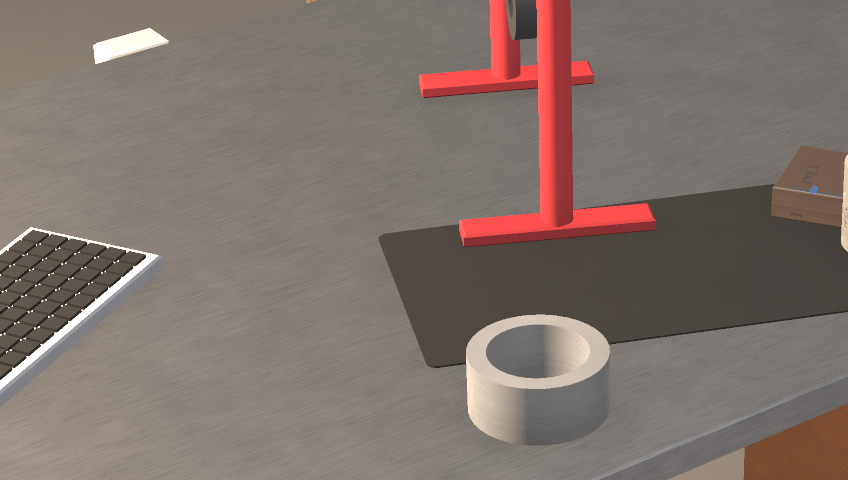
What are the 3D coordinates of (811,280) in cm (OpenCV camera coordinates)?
(30.8, 3.2, 201.9)

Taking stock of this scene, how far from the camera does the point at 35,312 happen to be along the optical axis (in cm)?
199.1

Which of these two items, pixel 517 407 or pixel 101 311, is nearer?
pixel 517 407

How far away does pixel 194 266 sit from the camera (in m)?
2.082

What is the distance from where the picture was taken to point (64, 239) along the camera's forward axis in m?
2.096

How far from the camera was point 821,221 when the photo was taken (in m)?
2.098

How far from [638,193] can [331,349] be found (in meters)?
0.351

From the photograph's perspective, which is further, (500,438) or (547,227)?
(547,227)

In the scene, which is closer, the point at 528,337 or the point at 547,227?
the point at 528,337

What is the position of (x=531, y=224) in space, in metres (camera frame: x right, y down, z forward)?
(0.089, -0.013, 2.094)

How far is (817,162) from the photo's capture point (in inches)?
84.20

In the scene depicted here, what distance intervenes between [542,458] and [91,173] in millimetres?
608

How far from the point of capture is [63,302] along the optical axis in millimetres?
2004

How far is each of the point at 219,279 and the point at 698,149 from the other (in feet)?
1.496

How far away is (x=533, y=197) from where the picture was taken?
2.166m

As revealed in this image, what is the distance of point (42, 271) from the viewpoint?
2053mm

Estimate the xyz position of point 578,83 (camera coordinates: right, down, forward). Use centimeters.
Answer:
(14.3, -14.5, 235.3)

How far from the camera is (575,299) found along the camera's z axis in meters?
2.007

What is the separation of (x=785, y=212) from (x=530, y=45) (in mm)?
422

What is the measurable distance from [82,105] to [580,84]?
0.463 meters

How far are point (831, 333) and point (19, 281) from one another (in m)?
0.644
